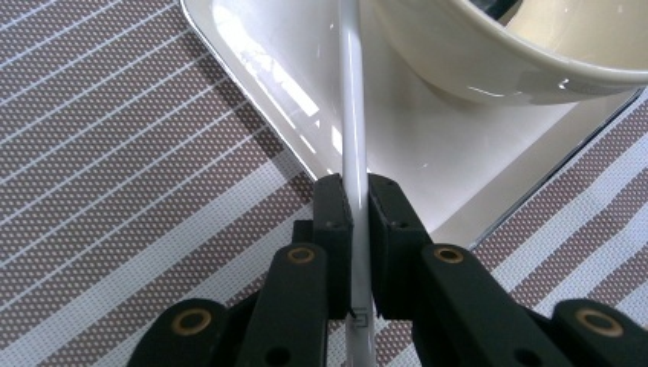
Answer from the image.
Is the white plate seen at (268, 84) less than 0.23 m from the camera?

Yes

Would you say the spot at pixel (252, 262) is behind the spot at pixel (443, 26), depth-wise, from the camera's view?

Yes

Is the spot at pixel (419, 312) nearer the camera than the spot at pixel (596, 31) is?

Yes

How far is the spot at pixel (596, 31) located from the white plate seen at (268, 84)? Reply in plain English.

Straight line: 0.125 m.

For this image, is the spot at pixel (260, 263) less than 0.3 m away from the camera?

Yes

